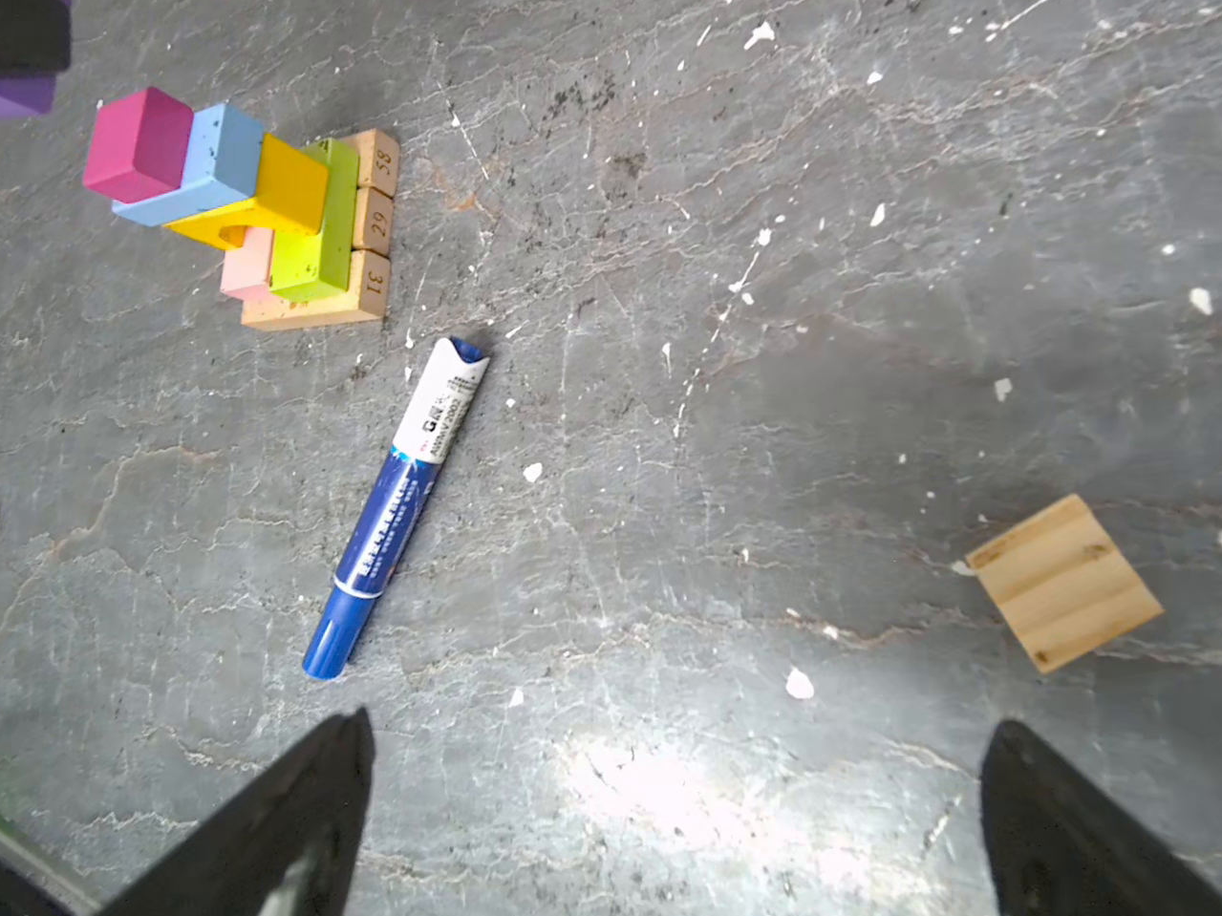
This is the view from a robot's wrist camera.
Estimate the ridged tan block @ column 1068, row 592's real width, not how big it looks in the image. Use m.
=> 0.030 meters
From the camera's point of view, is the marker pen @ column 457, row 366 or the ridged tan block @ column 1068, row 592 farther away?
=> The marker pen
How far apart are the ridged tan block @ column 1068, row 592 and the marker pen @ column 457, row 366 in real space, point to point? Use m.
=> 0.199 meters
